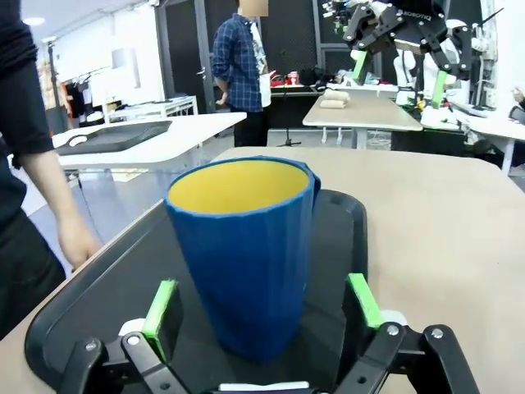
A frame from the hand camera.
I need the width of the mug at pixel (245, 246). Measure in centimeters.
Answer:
7 cm
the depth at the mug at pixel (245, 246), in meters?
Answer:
0.13 m
